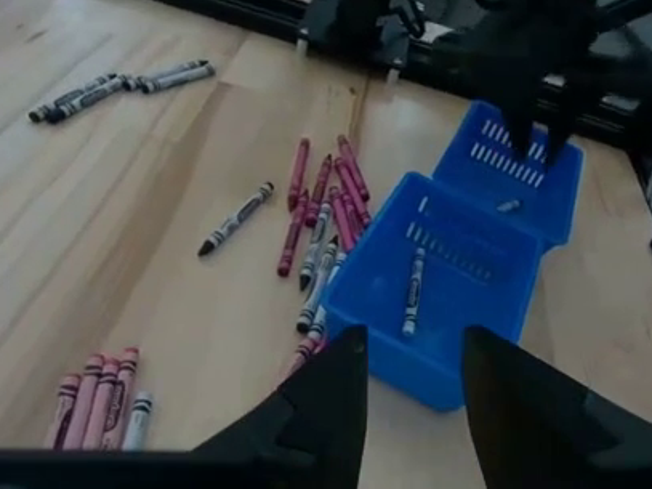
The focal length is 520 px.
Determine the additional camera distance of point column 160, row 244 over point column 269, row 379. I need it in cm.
5.3

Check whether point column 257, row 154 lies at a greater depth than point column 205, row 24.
No.

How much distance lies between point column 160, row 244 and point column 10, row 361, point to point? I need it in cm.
11.4

